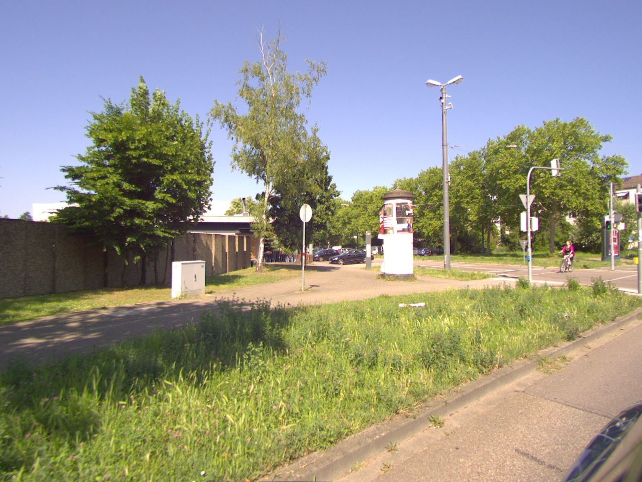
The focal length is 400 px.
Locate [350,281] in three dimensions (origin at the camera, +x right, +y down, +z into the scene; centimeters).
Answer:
(128, 174, 1804)

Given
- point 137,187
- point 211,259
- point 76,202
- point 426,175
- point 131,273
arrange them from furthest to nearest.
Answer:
1. point 426,175
2. point 211,259
3. point 131,273
4. point 137,187
5. point 76,202

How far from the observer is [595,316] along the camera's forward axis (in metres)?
7.44

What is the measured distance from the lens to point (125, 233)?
43.8ft

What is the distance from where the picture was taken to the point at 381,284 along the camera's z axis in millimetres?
16274

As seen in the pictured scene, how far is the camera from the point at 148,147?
12.6 metres

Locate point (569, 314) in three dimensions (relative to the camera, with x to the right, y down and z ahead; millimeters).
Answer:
(4321, 1230, 7337)

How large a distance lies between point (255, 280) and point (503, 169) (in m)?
40.8

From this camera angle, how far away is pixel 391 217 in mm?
19581

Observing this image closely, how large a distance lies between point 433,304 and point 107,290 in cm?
1060

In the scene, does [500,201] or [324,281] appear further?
[500,201]

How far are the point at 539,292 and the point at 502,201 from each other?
44.5 m

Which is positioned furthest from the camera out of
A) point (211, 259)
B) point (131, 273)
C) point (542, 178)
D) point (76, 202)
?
point (542, 178)

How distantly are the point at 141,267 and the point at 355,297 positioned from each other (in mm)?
10132

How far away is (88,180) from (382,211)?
13.3 meters

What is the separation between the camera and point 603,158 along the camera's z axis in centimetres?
4777

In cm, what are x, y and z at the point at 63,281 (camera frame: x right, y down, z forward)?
(-891, 136, 1313)

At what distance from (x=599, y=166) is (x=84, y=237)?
2008 inches

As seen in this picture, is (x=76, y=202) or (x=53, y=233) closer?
(x=76, y=202)

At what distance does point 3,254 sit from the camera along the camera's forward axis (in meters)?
11.5

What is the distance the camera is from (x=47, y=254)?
1280 cm

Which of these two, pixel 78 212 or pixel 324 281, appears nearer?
pixel 78 212

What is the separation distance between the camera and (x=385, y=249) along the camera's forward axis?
20.0 metres
